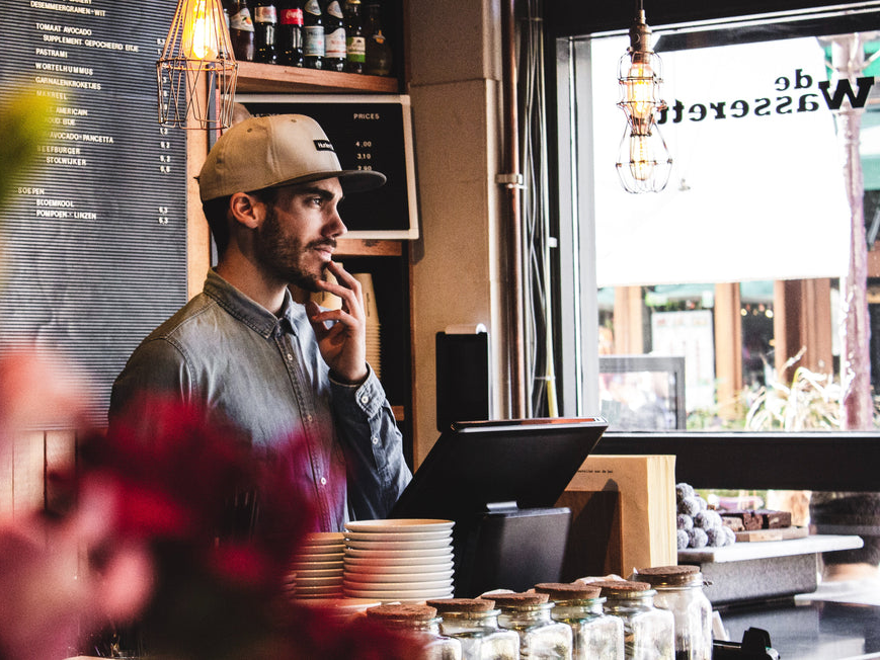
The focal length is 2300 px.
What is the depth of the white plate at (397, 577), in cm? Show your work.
Endpoints: (344, 577), (452, 575)
Real size ≈ 14.3 cm
Size in the image = √((452 − 344)² + (577 − 575)²) = 108 px
Distance = focal length × real size ÷ size in the image = 2300 × 14.3 ÷ 108 = 304.5 cm
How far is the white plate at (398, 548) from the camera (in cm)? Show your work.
Endpoints: (345, 549), (452, 547)
Real size ≈ 14.2 cm
Size in the image = √((452 − 345)² + (549 − 547)²) = 107 px
Distance = focal length × real size ÷ size in the image = 2300 × 14.2 ÷ 107 = 305.2 cm
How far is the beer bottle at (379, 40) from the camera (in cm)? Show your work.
Endpoints: (377, 3), (379, 75)
Real size ≈ 15.4 cm
Size in the image = √((379 − 377)² + (75 − 3)²) = 72 px
Distance = focal length × real size ÷ size in the image = 2300 × 15.4 ÷ 72 = 491.9 cm
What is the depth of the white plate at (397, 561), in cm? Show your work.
Endpoints: (344, 558), (453, 558)
Real size ≈ 14.4 cm
Size in the image = 453 − 344 = 109 px
Distance = focal length × real size ÷ size in the image = 2300 × 14.4 ÷ 109 = 303.9 cm
